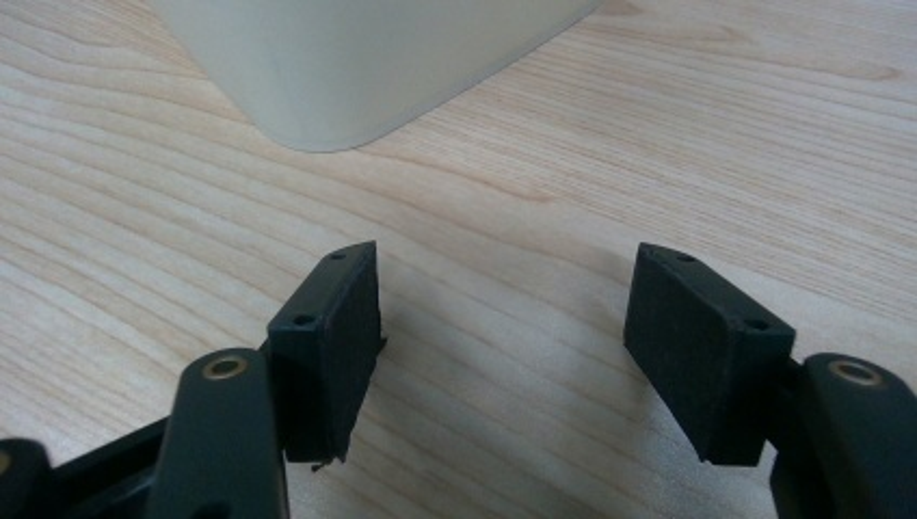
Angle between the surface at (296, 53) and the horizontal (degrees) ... 88
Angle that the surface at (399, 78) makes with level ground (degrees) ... 90
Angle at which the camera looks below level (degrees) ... 60
